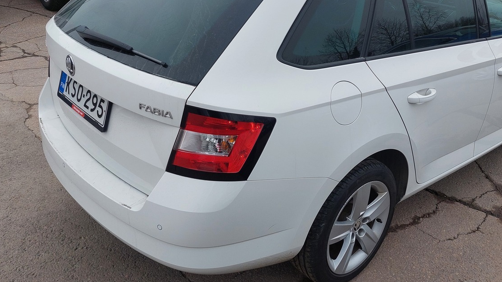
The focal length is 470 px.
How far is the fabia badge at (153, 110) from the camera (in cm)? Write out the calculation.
Opposite edges: (138, 106), (172, 116)
Real size ~ 10.9 cm
Size in pixels = sqrt((172 - 138)**2 + (116 - 106)**2) = 35 px
Depth = focal length * real size / size in pixels = 470 * 10.9 / 35 = 146.4 cm
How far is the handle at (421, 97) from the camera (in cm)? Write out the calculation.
Opposite edges: (407, 100), (436, 92)
Real size ~ 12.7 cm
Size in pixels = sqrt((436 - 407)**2 + (100 - 92)**2) = 30 px
Depth = focal length * real size / size in pixels = 470 * 12.7 / 30 = 199.0 cm
